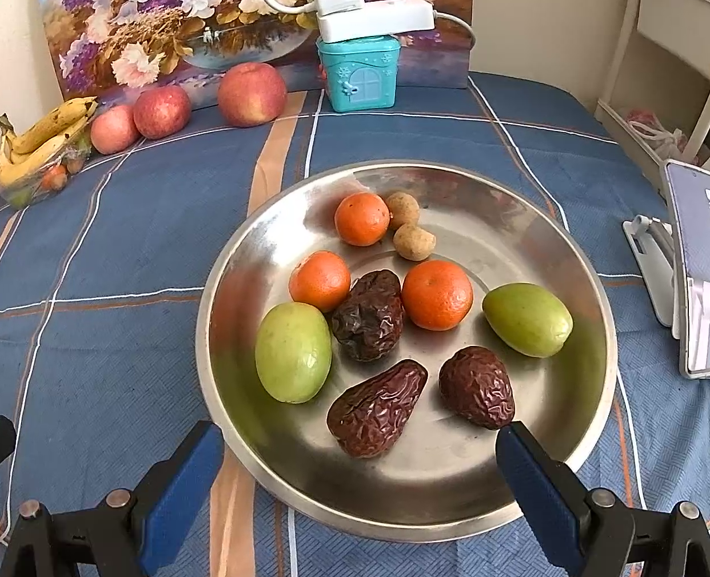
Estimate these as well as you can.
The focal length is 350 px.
Out of the teal box at (359, 75) and the stand at (653, 282), closest to the camera is the stand.
Of the pair the spot at (82, 388) and the steel plate at (582, 392), the one farther out is the spot at (82, 388).
The distance from the camera to the spot at (557, 246) is 19.9 cm.
In camera coordinates, the spot at (200, 318) has a depth of 17.4 cm.
